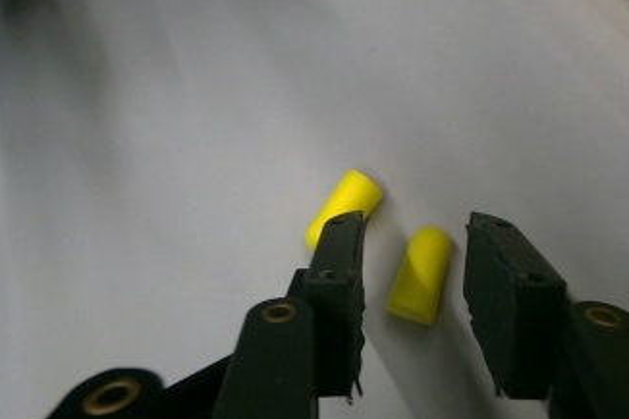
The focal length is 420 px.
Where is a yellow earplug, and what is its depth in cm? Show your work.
Position in the image: (411, 306)
Endpoints: (408, 319), (439, 228)
Size in the image = √((439 - 408)² + (319 - 228)²) = 96 px
Real size ≈ 2.5 cm
Distance = focal length × real size / size in the image = 420 × 2.5 / 96 = 10.9 cm
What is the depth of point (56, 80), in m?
0.165
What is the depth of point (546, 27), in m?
0.147
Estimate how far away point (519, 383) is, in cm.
7.0
